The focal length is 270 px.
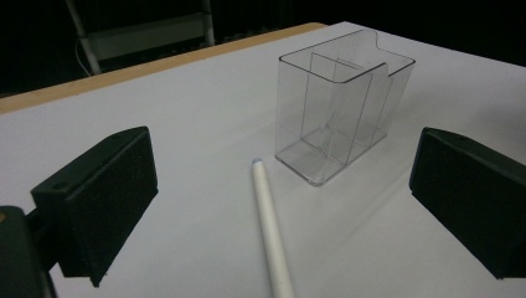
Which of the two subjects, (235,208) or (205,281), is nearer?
(205,281)

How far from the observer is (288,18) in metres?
1.483

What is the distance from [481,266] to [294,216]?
133mm

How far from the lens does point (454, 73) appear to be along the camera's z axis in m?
0.446

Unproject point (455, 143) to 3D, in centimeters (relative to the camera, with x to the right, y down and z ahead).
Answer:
(5.6, -0.1, 7.6)

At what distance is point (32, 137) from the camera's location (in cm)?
29.9

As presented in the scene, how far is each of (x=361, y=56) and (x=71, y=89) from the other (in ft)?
1.428

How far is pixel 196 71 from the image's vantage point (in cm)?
43.9

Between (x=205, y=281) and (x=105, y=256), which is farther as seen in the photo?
(x=205, y=281)

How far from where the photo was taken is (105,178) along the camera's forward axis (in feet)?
0.214

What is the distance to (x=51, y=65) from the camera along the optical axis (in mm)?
1588

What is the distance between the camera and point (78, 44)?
59.21 inches

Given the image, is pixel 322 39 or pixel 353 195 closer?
pixel 353 195

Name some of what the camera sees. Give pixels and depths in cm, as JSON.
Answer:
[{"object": "box", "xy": [340, 105], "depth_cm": 19.4}, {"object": "white stick", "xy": [269, 229], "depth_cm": 19.7}]

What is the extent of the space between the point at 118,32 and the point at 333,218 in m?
1.750

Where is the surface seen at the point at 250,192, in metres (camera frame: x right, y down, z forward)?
(-0.010, 0.039, 0.240)

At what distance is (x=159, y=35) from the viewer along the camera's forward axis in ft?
5.545

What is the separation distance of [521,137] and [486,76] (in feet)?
0.602
